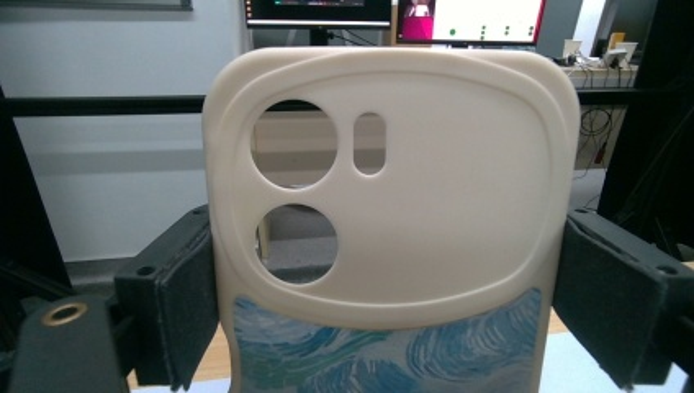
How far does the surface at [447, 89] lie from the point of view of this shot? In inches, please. It's about 3 inches away.
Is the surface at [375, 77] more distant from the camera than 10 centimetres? No.
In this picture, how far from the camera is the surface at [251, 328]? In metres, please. About 0.08 metres from the camera.
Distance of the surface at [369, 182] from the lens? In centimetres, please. Close to 8 centimetres.
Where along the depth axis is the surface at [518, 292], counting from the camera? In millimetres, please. It's roughly 83 millimetres from the lens.
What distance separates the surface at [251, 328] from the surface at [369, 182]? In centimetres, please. Estimated: 4 centimetres.
